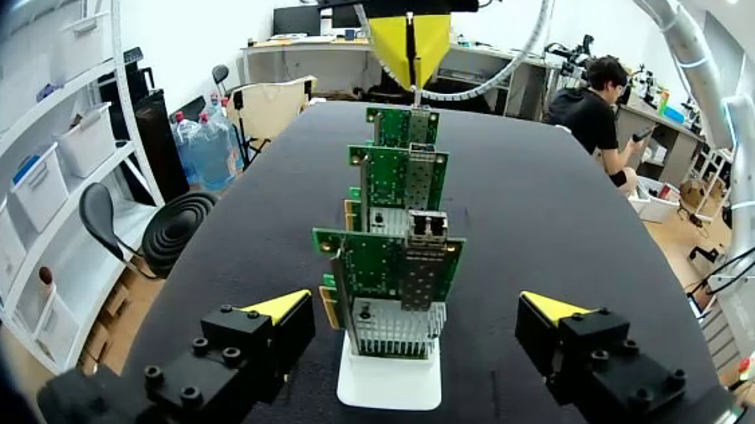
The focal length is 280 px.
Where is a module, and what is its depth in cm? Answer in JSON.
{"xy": [396, 256], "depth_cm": 12.3}
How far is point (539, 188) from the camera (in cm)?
43.5
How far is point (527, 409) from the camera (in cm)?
16.6
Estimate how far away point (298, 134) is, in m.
0.515
